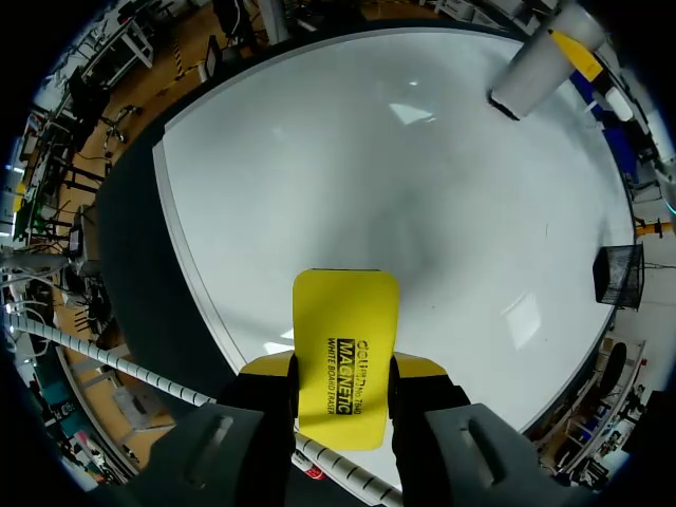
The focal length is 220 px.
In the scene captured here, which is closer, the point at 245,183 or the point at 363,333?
the point at 363,333

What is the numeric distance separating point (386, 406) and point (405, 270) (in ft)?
0.34

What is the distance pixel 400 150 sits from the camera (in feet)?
0.55

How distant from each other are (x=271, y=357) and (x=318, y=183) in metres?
0.13

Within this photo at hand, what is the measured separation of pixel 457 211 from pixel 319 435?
0.614 ft

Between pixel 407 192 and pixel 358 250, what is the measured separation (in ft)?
0.20

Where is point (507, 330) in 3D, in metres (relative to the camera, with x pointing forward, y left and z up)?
(0.167, -0.161, -0.070)

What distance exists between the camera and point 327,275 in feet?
0.30

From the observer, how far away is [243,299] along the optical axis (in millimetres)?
164

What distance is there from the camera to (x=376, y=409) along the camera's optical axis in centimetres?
8.7

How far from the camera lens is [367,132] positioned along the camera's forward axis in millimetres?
167

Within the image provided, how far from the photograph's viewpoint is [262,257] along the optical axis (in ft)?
0.54

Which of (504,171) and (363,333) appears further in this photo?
(504,171)

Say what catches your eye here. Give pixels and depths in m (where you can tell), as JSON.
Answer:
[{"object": "probe", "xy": [533, 69]}, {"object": "eraser", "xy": [345, 354], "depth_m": 0.090}]

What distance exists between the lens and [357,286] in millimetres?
90

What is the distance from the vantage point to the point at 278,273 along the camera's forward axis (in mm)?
164

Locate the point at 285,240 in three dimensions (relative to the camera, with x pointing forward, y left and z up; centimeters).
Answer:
(16.5, 4.4, 1.4)
